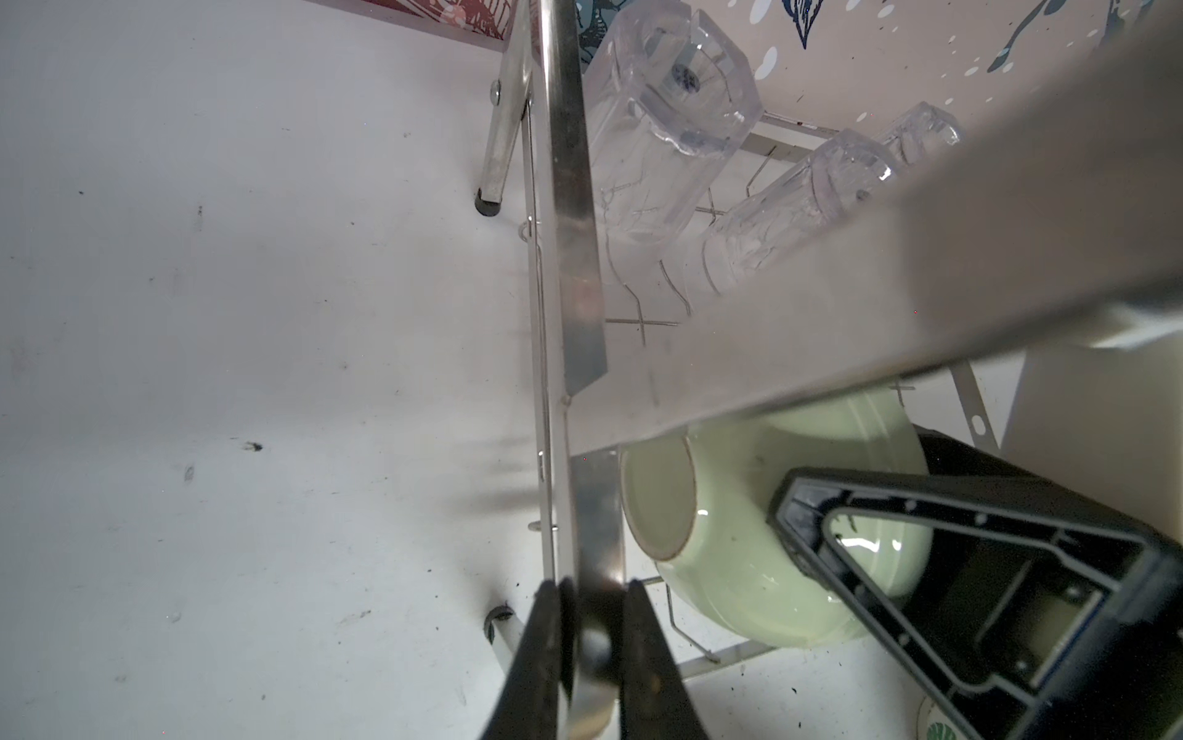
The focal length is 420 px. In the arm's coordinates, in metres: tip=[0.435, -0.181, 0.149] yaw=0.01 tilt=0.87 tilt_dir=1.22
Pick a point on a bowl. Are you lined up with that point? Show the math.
Bowl: pixel (737, 544)
Spot straight below the gripper: (585, 601)
Error right in the picture: about 0.053 m
Error up in the picture: about 0.008 m
Picture right, in the arm's axes = (cos(yaw), sin(yaw)) = (cos(0.01), sin(0.01)) = (1.000, 0.010)
Picture up, in the arm's axes = (-sin(yaw), cos(yaw)) = (-0.010, 1.000)
Move = error right * picture right + error up * picture up = 0.053 * (1.000, 0.010) + 0.008 * (-0.010, 1.000) = (0.053, 0.009) m
New position = tip + move = (0.435, -0.181) + (0.053, 0.009) = (0.488, -0.172) m
Distance to move = sqrt(0.053^2 + 0.009^2) = 0.054 m
Lined up (within 0.02 m)? 0.054 >= 0.02, so no
